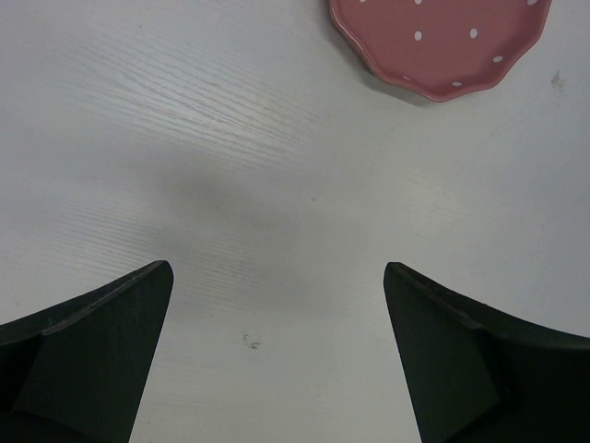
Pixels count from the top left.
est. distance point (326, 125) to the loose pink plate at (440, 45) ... 4.2 inches
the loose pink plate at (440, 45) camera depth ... 10.7 inches
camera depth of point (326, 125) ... 10.7 inches
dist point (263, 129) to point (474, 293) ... 10.0 inches
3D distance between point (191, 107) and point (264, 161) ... 2.4 inches
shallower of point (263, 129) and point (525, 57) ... point (263, 129)
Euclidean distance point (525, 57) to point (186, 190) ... 12.0 inches
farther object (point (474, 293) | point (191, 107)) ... point (474, 293)
